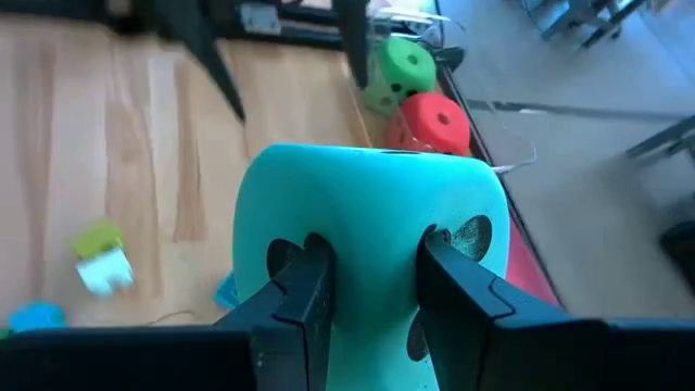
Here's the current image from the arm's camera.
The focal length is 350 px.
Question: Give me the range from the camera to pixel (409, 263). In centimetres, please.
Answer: approx. 9.1 centimetres

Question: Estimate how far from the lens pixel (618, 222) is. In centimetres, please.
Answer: approx. 202.7 centimetres

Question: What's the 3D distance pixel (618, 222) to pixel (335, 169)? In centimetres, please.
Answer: approx. 249.9 centimetres

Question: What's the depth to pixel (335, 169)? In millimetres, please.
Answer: approx. 99 millimetres

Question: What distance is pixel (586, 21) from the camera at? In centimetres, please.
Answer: approx. 286.9 centimetres

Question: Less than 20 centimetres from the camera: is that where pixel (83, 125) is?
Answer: no

